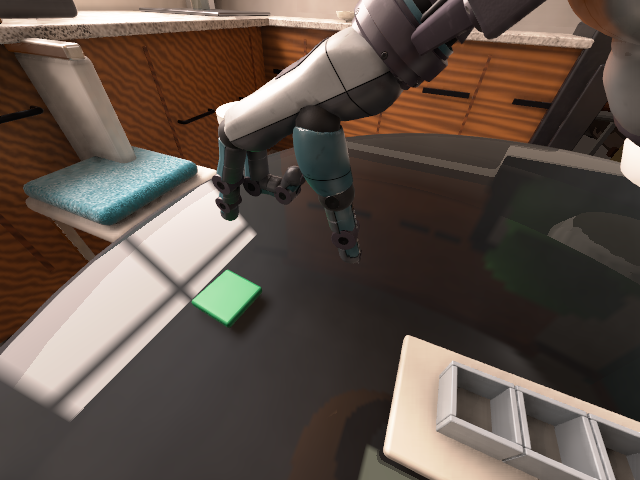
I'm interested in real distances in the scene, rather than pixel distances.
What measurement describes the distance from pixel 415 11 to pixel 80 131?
4.157 feet

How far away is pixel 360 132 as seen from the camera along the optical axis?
6.516 ft

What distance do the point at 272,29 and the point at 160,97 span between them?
101.2cm

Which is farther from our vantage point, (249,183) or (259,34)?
(259,34)

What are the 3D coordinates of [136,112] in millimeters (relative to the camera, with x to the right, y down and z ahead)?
(-869, -603, 1212)

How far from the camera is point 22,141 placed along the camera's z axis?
2.937ft

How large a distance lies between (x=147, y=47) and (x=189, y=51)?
0.249 metres

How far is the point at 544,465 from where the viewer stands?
161 mm

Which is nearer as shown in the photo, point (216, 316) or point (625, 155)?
point (216, 316)

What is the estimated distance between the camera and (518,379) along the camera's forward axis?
22.3 centimetres

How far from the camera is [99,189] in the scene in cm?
82.9

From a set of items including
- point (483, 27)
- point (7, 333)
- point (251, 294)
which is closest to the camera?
point (483, 27)

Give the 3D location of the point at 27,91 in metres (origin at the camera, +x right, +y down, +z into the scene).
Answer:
(-0.996, -0.506, 0.872)

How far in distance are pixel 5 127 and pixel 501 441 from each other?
1.439 metres

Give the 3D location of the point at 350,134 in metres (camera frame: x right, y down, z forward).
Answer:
(0.241, -0.834, 2.026)

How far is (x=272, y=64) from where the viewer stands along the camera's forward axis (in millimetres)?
1929

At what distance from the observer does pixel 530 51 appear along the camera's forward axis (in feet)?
4.502

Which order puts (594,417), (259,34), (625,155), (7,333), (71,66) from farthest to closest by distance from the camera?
(259,34) → (7,333) → (71,66) → (625,155) → (594,417)

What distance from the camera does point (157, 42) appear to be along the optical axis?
1210 mm

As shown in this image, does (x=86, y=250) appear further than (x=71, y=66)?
Yes

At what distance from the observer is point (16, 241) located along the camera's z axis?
3.131ft

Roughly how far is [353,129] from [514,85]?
3.295 feet

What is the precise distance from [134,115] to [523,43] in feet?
6.532
